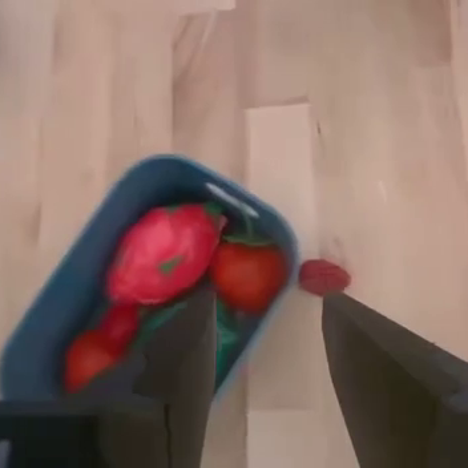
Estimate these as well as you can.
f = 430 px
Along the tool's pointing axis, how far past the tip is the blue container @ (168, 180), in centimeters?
~14 centimeters

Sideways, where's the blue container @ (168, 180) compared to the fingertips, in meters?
left 0.05 meters

